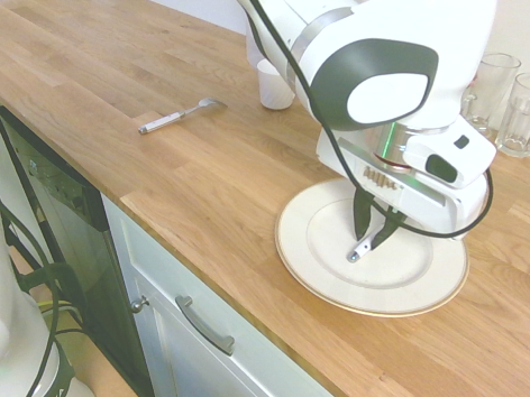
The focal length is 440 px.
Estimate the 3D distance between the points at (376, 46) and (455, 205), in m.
0.20
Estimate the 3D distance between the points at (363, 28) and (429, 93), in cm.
8.2
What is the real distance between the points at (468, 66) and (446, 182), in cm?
11.2
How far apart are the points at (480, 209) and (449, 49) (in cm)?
17.4
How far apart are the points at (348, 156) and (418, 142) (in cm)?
11.4
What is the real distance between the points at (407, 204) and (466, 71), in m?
0.17
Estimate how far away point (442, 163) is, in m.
0.42
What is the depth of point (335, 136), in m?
0.53
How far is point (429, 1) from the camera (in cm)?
34.0
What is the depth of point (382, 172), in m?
0.50
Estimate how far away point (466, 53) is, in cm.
36.7
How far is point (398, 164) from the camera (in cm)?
46.4
